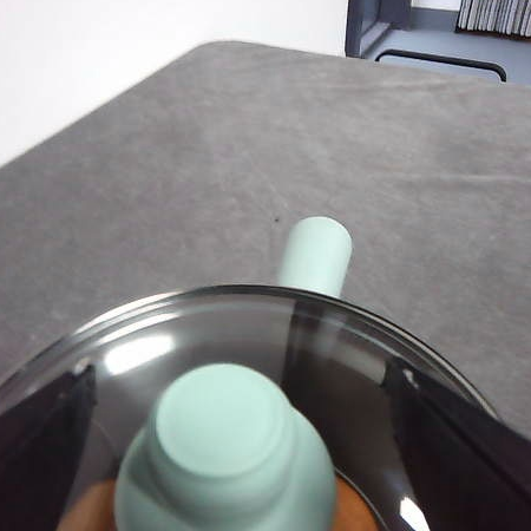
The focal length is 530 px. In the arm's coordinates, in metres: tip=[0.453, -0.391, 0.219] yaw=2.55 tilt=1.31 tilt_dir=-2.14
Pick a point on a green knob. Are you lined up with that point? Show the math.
Green knob: pixel (225, 456)
Going straight down, the gripper lands at: (245, 377)
Error right in the image ≈ -0.004 m
Error up in the image ≈ -0.022 m
Image right, in the arm's axes = (cos(yaw), sin(yaw)) = (cos(2.55), sin(2.55)) = (-0.830, 0.558)
Image up, in the arm's axes = (-sin(yaw), cos(yaw)) = (-0.558, -0.830)
Move = error right · image right + error up · image up = -0.004 · (-0.830, 0.558) + (-0.022) · (-0.558, -0.830) = (0.016, 0.016) m
Goal = tip + move = (0.453, -0.391) + (0.016, 0.016) = (0.469, -0.375) m
Length of the move = √(0.016² + 0.016²) = 0.023 m
Lined up (within 0.02 m)? 0.023 ≥ 0.02, so no
